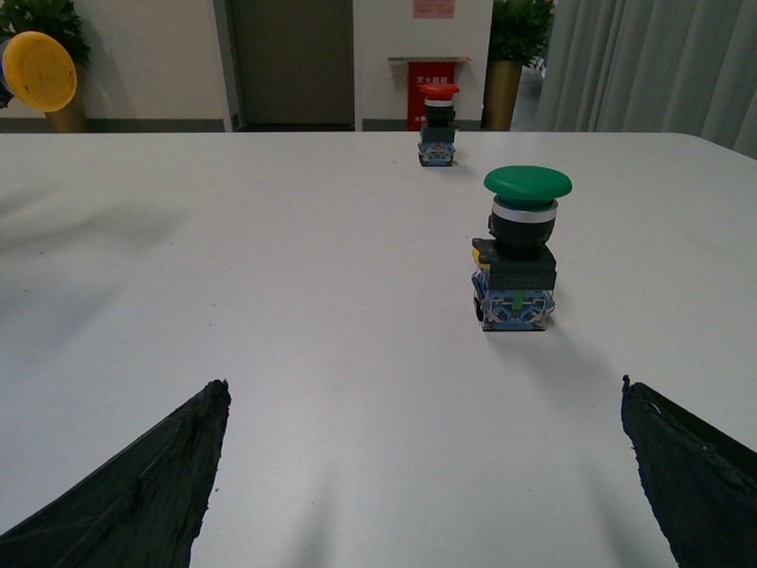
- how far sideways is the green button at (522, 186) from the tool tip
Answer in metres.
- Right by 0.054 metres
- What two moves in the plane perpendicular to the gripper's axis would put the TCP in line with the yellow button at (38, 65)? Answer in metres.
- Left by 0.200 metres and up by 0.047 metres
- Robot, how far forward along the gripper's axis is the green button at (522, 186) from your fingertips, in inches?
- 4.8 inches
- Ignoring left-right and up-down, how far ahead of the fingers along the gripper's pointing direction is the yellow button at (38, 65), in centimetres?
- 21.3 centimetres
